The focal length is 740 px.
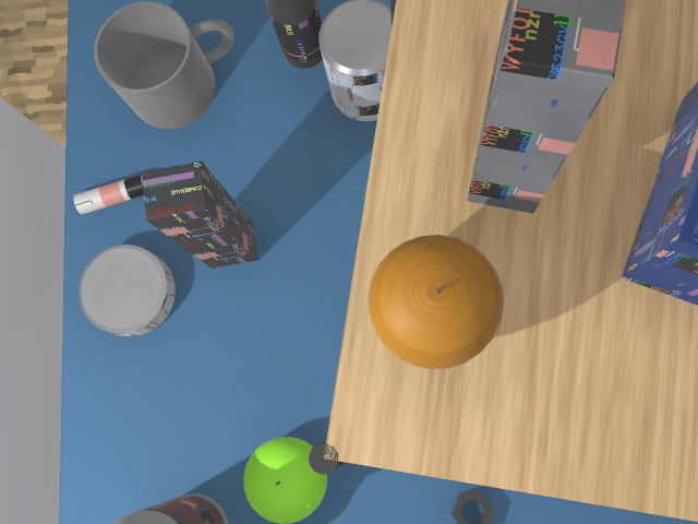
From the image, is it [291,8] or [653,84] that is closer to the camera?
[653,84]

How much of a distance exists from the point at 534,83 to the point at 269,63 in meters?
0.551

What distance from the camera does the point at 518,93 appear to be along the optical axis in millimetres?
264

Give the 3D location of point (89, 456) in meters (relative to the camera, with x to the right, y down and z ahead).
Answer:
(-0.245, 0.184, 0.699)

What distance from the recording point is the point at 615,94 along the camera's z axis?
409mm

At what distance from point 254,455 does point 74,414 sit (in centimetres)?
19.6

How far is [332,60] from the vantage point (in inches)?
25.26

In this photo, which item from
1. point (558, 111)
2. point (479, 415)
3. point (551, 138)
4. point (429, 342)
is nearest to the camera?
point (558, 111)

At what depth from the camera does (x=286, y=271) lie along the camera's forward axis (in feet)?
2.360

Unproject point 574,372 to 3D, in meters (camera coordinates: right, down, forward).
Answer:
(0.116, 0.057, 0.380)

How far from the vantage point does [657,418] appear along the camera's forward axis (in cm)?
37.2

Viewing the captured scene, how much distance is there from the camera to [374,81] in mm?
654

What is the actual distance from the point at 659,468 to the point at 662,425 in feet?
0.070

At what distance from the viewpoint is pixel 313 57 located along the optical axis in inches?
29.28

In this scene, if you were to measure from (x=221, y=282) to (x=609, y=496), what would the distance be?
447 millimetres

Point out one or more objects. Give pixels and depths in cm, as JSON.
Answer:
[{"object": "nut", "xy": [472, 497], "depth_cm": 64.7}, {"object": "can", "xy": [357, 56], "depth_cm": 63.9}, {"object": "box", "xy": [199, 214], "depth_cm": 55.2}, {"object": "mug", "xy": [153, 56], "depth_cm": 77.4}]

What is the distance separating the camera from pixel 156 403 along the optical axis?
704mm

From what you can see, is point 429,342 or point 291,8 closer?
point 429,342
